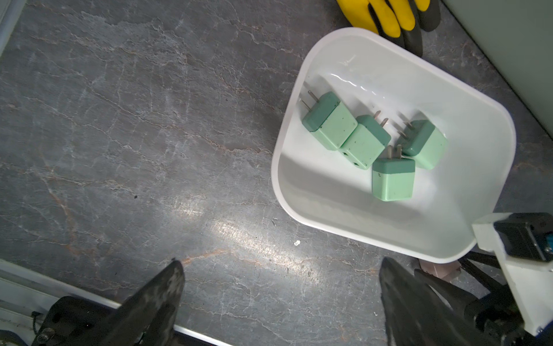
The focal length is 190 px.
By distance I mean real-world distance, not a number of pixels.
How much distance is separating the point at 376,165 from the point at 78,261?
352mm

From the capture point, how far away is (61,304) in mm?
209

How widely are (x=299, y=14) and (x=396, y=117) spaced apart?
161mm

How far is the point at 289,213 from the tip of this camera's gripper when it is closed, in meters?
0.078

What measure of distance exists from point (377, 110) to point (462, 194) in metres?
0.140

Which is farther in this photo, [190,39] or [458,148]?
[458,148]

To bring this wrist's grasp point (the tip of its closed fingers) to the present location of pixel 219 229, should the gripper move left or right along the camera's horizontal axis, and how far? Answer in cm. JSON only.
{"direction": "left", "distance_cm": 6.9}

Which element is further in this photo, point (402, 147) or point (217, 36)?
point (402, 147)

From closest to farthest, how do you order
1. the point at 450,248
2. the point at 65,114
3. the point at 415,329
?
the point at 415,329
the point at 65,114
the point at 450,248

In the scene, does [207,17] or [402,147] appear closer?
[207,17]

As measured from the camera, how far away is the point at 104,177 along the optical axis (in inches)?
7.99

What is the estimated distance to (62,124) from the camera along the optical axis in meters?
0.191

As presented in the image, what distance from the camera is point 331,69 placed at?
0.213 meters

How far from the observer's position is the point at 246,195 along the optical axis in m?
0.228

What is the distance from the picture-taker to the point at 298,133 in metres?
0.228

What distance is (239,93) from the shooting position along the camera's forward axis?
0.213 m

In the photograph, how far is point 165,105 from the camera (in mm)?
203

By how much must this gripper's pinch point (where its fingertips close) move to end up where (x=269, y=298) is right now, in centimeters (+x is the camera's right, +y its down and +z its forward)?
(-1.1, 10.6, 15.5)

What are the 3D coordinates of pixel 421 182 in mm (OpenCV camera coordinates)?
(192, 17, 260)

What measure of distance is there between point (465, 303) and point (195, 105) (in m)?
0.351

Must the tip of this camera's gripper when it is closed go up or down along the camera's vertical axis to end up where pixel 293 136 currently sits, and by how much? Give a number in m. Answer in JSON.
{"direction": "up", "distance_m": 0.087}

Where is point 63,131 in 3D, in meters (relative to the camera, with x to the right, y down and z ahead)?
(-0.214, -0.035, 0.192)

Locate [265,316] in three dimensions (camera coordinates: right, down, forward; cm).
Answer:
(-1.6, 18.0, 25.3)

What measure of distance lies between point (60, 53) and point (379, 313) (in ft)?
1.549

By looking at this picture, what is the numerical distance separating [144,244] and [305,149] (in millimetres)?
209

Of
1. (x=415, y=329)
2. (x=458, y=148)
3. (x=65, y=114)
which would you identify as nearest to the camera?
(x=415, y=329)

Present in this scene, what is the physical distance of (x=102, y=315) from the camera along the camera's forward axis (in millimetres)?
227
